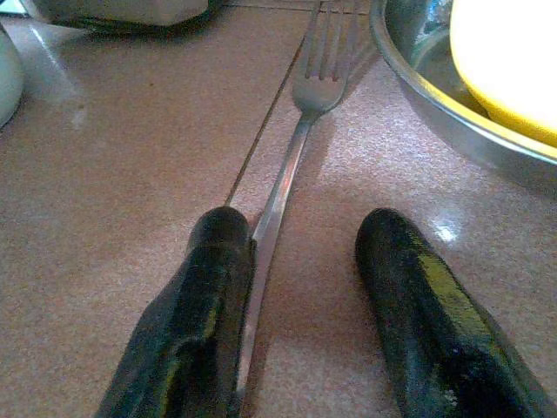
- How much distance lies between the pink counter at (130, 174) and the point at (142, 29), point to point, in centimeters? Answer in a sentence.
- It's about 9.5 cm.
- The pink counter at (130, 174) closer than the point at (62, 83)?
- Yes
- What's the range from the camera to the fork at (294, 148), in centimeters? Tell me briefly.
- Roughly 13.2 cm.
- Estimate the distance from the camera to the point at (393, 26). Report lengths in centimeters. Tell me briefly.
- Depth: 13.5 cm.
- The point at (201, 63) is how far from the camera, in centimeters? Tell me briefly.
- Looks like 17.4 cm.
